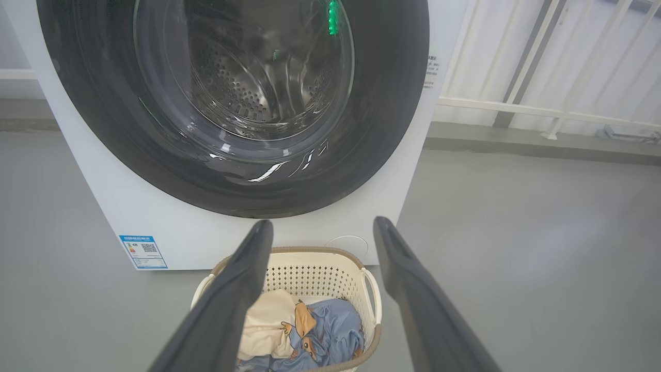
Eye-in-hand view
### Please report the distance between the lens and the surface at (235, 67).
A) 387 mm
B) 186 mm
A

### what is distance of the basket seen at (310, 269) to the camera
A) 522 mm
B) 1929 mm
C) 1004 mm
A

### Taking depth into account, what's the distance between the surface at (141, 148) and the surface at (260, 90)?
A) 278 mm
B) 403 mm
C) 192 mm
C

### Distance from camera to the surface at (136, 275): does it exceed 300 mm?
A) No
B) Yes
B

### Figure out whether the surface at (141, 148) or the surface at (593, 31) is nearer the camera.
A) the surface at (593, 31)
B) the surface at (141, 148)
B

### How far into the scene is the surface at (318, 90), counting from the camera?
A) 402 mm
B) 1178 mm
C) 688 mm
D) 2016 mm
A

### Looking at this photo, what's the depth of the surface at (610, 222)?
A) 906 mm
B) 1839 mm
A

